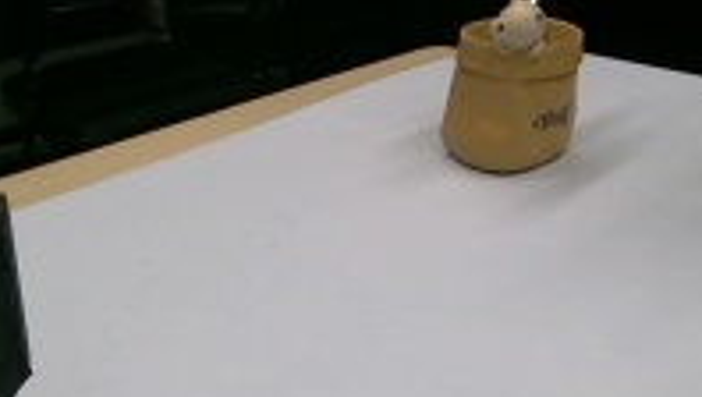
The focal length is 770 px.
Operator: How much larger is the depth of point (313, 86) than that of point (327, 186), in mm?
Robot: Approximately 240 millimeters.
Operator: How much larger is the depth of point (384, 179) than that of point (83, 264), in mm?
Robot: Approximately 84 millimeters.
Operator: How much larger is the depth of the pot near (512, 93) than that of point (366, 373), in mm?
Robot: Approximately 143 millimeters.
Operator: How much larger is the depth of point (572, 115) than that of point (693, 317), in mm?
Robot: Approximately 148 millimeters.
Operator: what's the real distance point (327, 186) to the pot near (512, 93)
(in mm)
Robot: Approximately 122 millimeters.
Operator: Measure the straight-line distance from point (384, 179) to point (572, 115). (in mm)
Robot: Approximately 125 millimeters.
